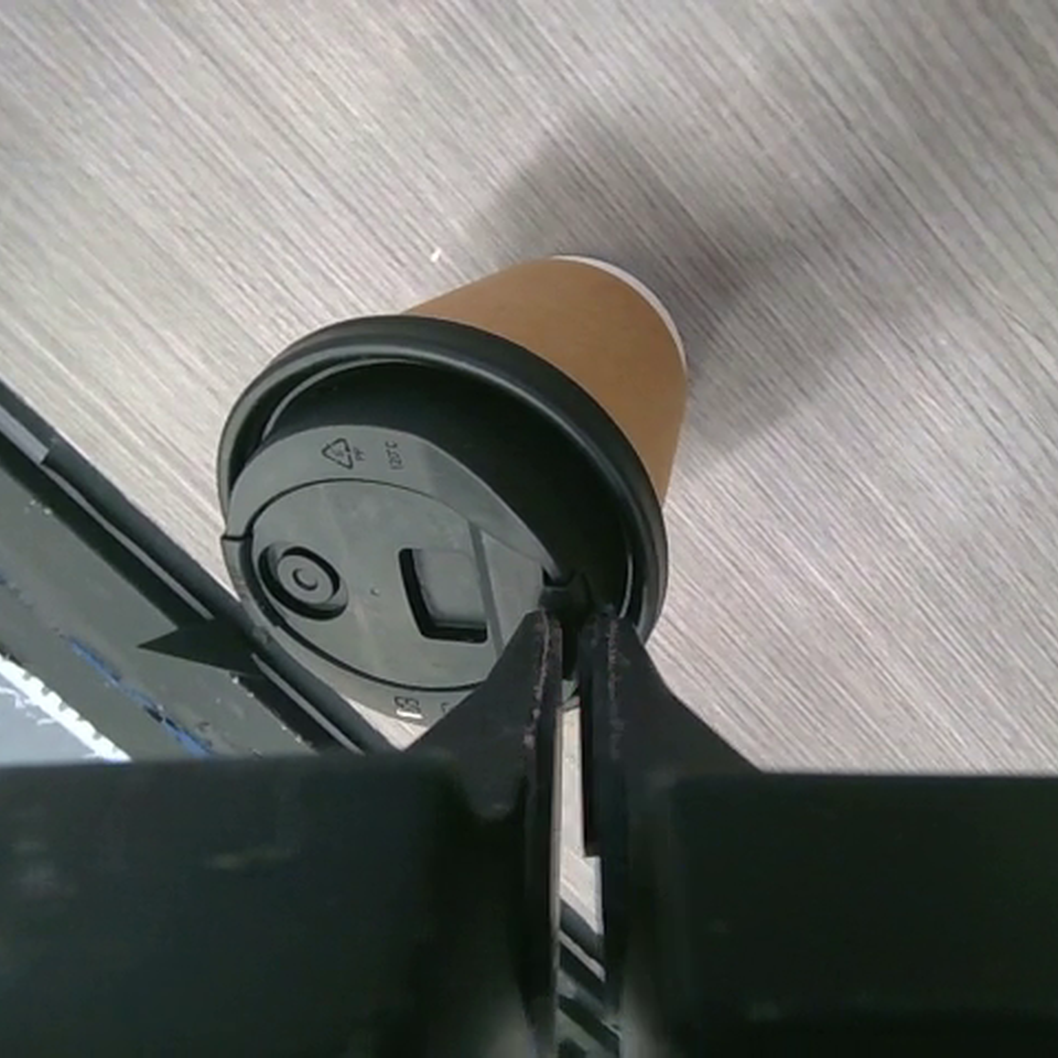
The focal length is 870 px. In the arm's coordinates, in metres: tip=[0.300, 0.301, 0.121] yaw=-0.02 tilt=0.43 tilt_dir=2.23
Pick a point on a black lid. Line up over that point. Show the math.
Black lid: at (424, 483)
Where the gripper would land: (698, 401)
Error right in the picture ≈ -0.026 m
Error up in the picture ≈ 0.027 m (measured in the arm's xy plane; from this camera angle, the point appears below the landing spot)
Picture right, in the arm's axes = (cos(yaw), sin(yaw)) = (cos(-0.02), sin(-0.02)) = (1.000, -0.020)
Picture up, in the arm's axes = (-sin(yaw), cos(yaw)) = (0.020, 1.000)
Move = error right · picture right + error up · picture up = -0.026 · (1.000, -0.020) + 0.027 · (0.020, 1.000) = (-0.025, 0.028) m
Target = tip + move = (0.300, 0.301) + (-0.025, 0.028) = (0.275, 0.329) m
Length of the move = √((-0.025)² + 0.028²) = 0.038 m
Lined up before the move (within 0.02 m)? 0.038 ≥ 0.02, so no
